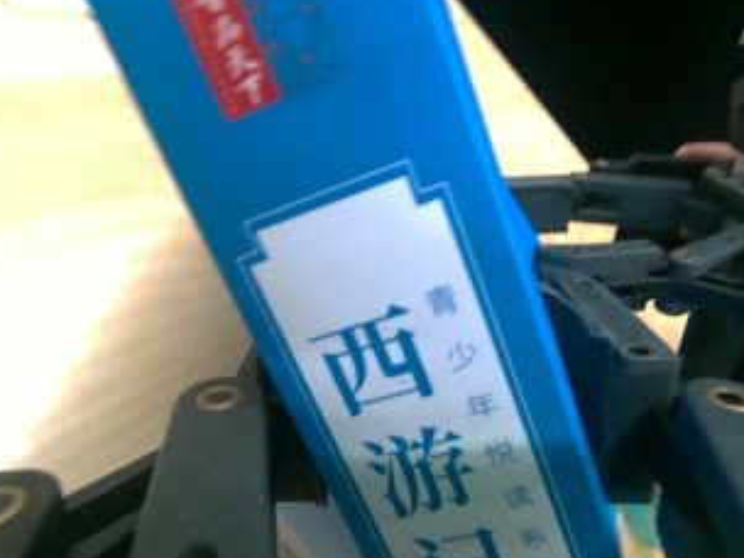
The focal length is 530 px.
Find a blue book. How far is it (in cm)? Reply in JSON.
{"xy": [299, 81], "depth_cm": 5.7}
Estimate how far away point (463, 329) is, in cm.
6.6
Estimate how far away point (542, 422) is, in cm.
7.0
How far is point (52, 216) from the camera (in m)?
0.163
